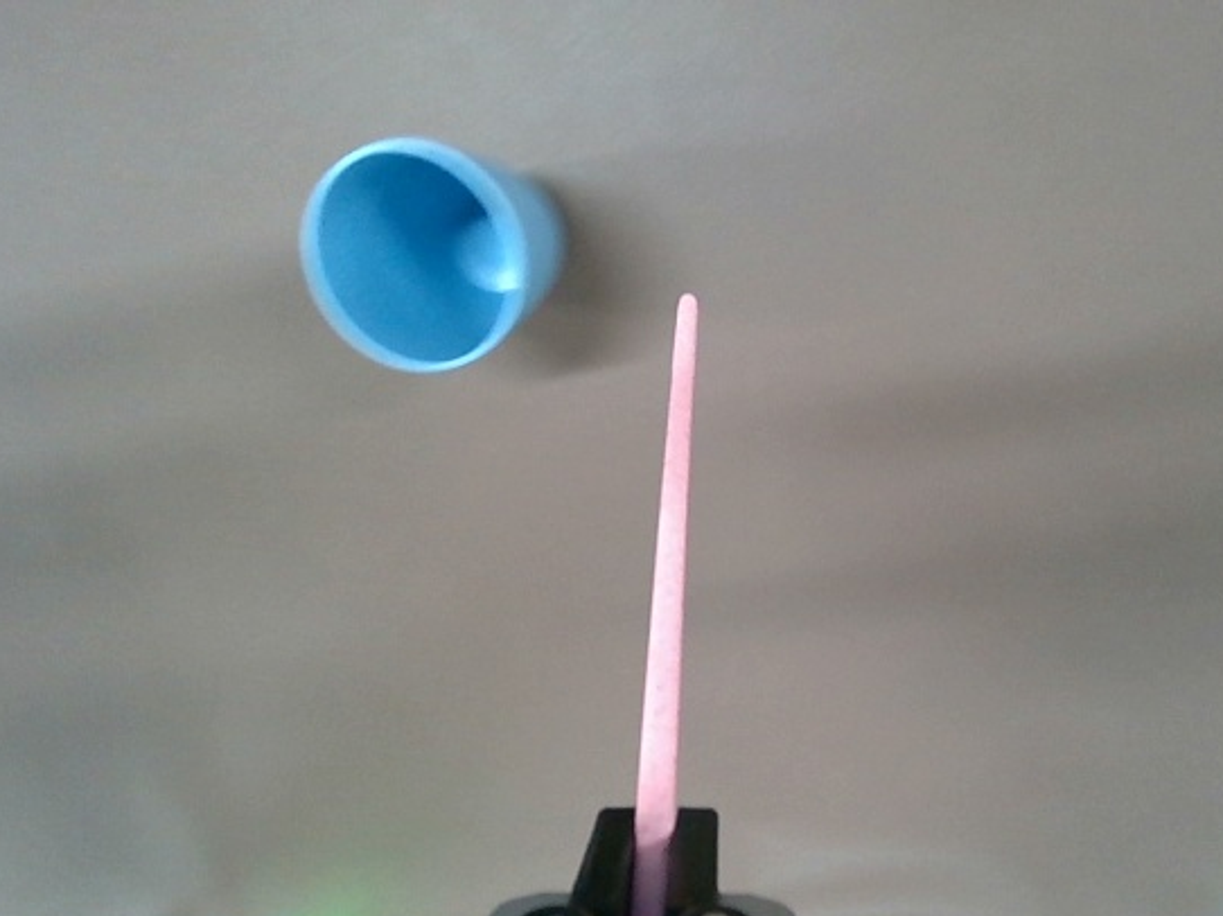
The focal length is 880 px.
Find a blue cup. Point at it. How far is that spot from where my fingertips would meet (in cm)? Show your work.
Where the fingertips would meet: at (661, 862), depth ≈ 16.4 cm
Blue cup: at (429, 247), depth ≈ 38.8 cm
Forward = object depth - fingertip depth = 38.8 - 16.4 = 22.4 cm
Right of the fingertips ≈ -11.8 cm
Down from the fingertips ≈ -19.3 cm
Distance = √(forward² + right² + down²) = √(22.4² + (-11.8)² + (-19.3)²) = 31.8 cm
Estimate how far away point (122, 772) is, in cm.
55.9
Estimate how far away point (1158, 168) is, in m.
0.370
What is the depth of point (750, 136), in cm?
37.9
